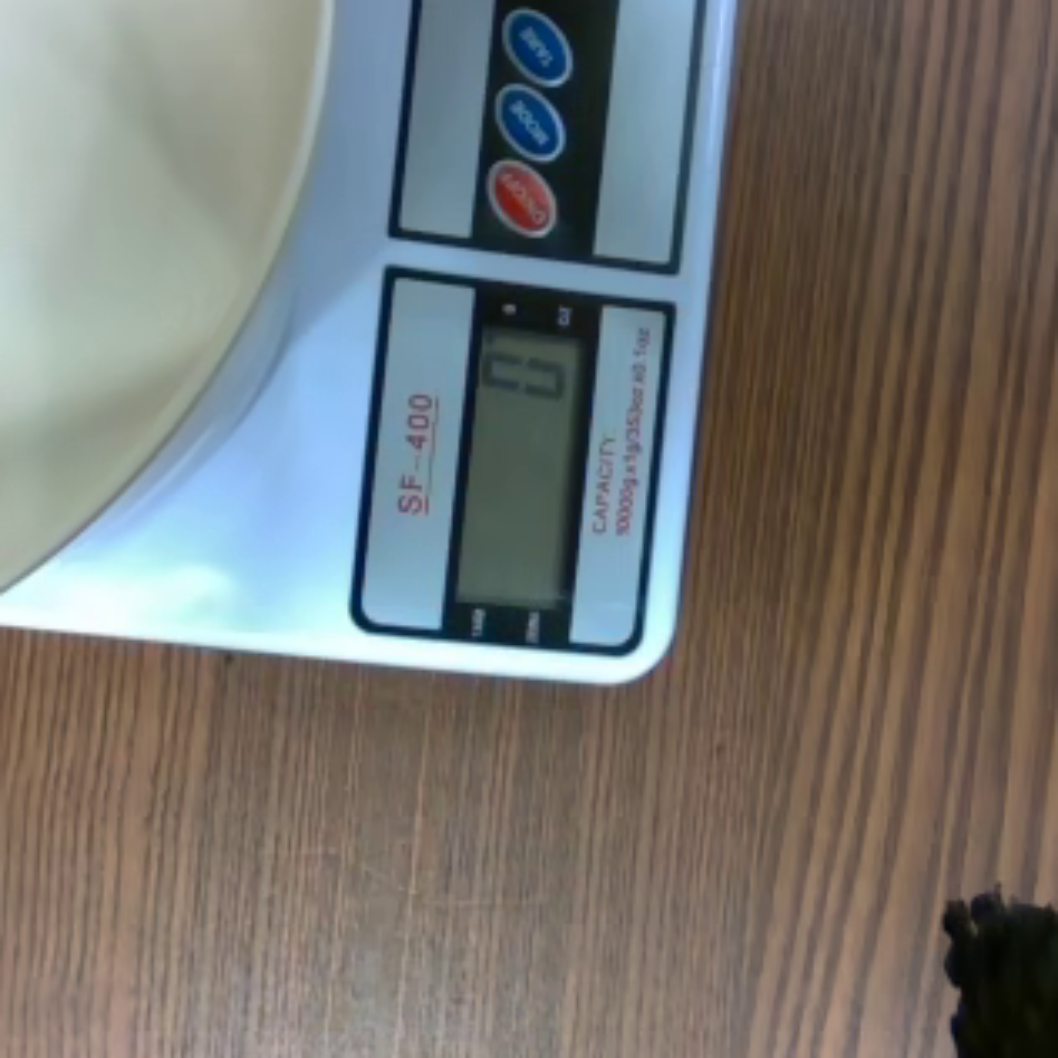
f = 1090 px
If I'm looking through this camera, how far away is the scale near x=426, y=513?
I'd say 20.2 centimeters.

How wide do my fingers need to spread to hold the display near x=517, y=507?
2.0 centimeters, roughly.

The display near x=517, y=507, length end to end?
I'd put the display near x=517, y=507 at 5.0 centimeters.

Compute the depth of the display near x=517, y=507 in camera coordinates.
It's about 20.4 centimeters away.

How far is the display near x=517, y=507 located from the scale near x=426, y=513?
Around 1.7 centimeters, point to point.

